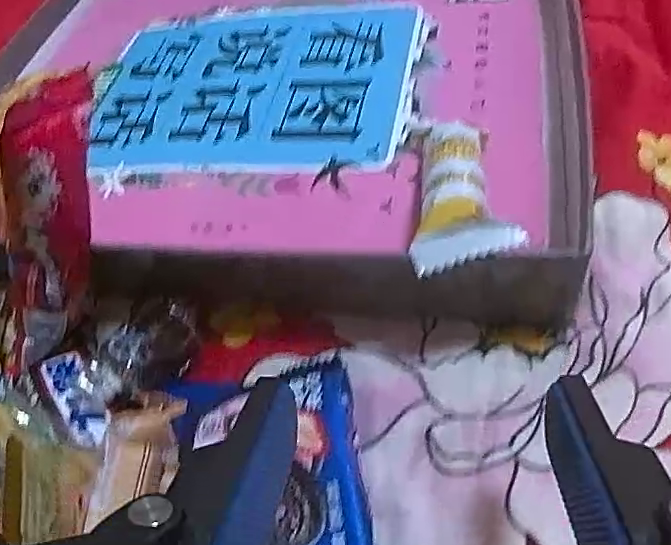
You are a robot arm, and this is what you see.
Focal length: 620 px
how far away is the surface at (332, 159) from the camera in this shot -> 23.6 cm
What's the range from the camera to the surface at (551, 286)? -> 16.7 cm
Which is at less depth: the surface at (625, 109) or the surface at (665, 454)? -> the surface at (665, 454)
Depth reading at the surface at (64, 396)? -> 19.5 cm
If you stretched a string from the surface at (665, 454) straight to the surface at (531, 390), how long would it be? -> 4.4 cm
